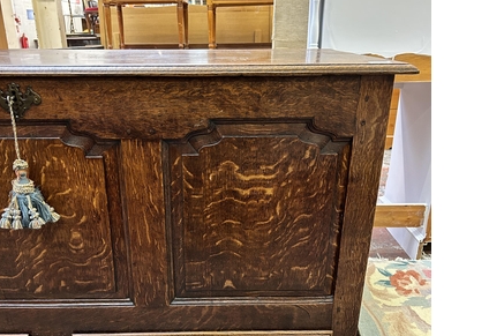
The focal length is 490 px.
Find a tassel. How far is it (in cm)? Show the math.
Position in the image: (24, 196)
Endpoints: (8, 96), (30, 228)
Size in pixels = sqrt((30 - 8)^2 + (228 - 96)^2) = 134 px
Actual size: about 25.5 cm
Distance from the camera = focal length * actual size / size in pixels = 490 * 25.5 / 134 = 93.2 cm
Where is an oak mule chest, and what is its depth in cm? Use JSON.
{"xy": [189, 226], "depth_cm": 102.0}
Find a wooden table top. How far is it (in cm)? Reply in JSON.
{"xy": [196, 62], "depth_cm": 94.7}
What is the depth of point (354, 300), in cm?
107.1
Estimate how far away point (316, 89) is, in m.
0.92
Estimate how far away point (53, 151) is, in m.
0.96
